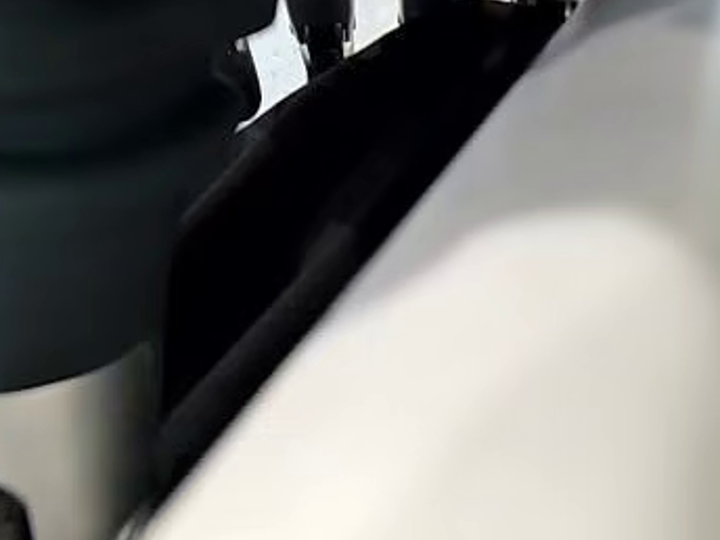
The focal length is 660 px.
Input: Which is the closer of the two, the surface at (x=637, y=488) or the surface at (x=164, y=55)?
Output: the surface at (x=164, y=55)
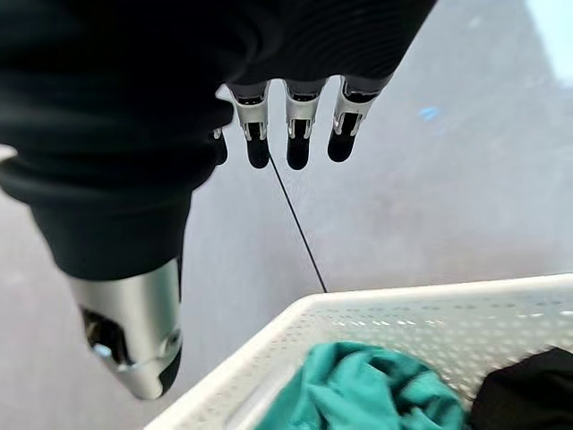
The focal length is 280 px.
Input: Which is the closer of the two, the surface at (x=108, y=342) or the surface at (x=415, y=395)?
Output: the surface at (x=108, y=342)
